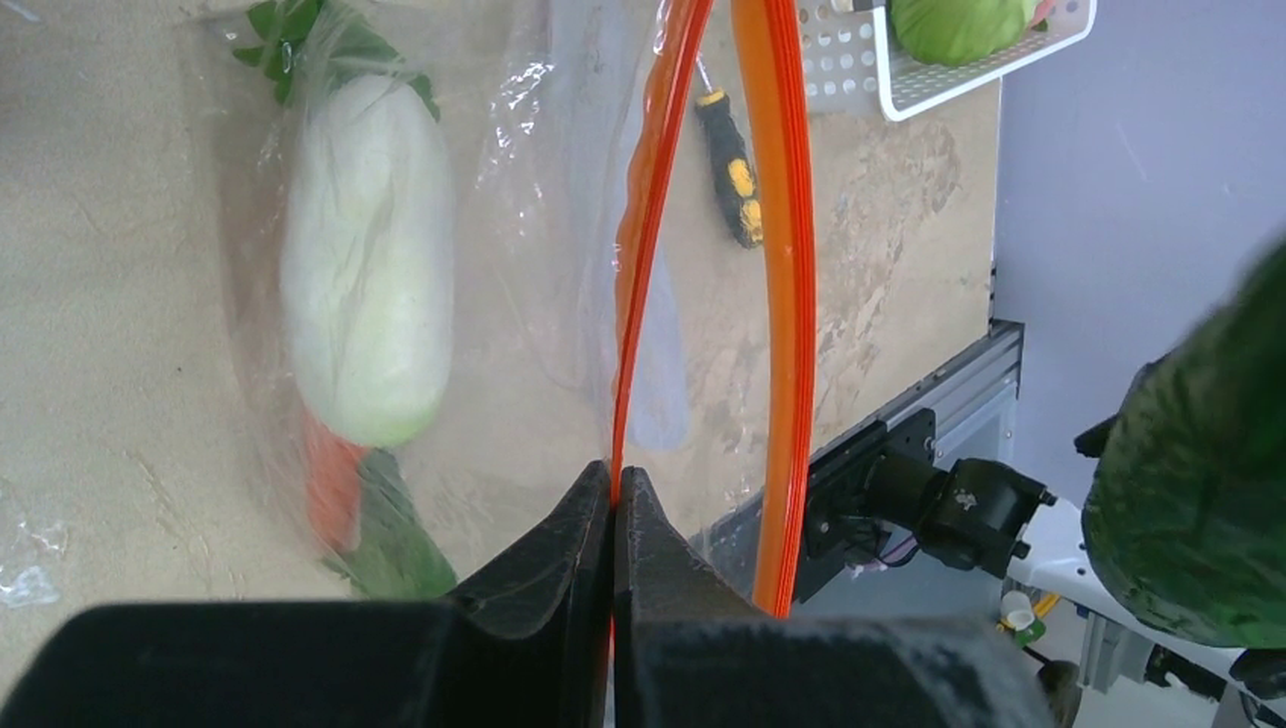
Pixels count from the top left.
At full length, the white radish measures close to 12.6 centimetres.
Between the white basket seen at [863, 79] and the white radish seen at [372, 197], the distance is 30.6 centimetres.
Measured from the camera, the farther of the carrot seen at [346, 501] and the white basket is the white basket.
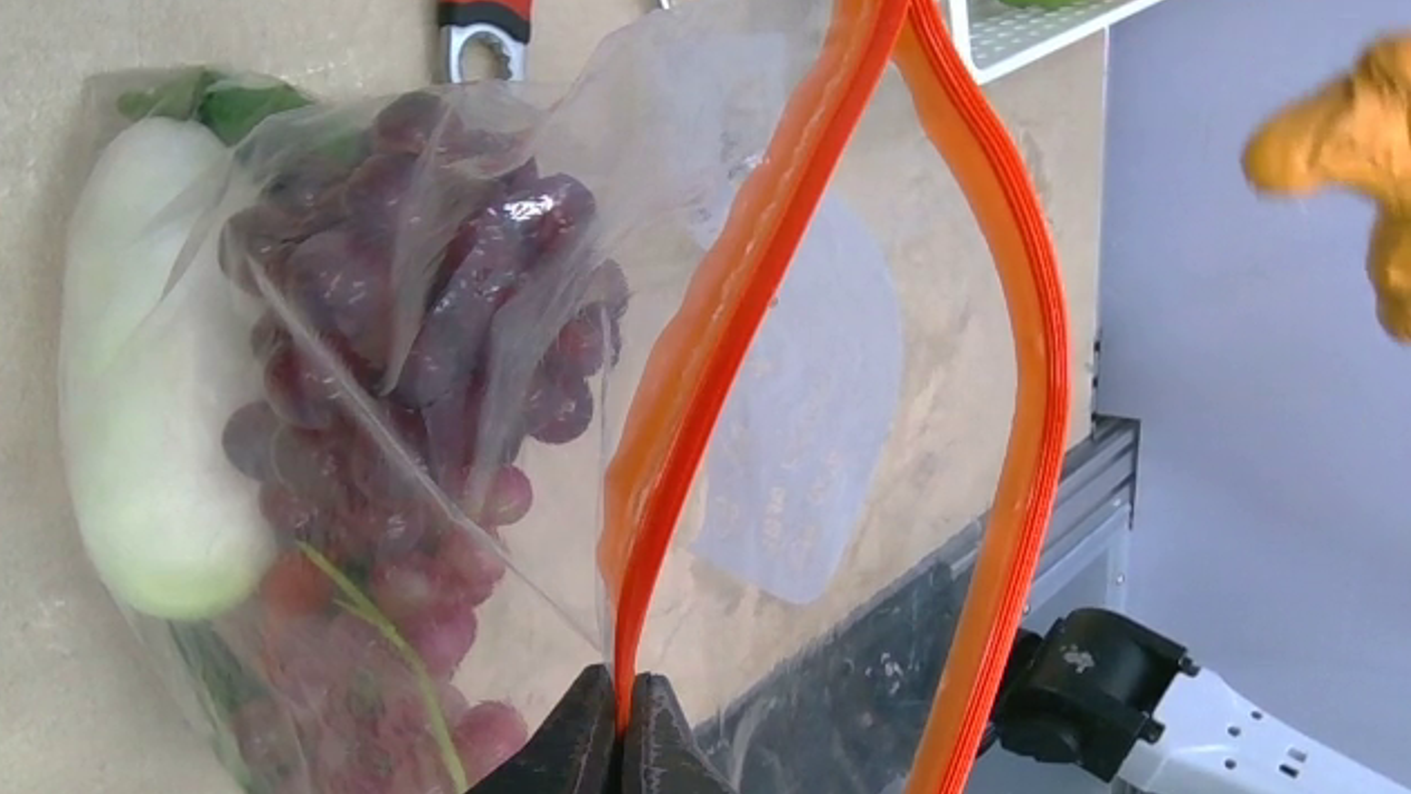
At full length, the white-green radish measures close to 12.8 centimetres.
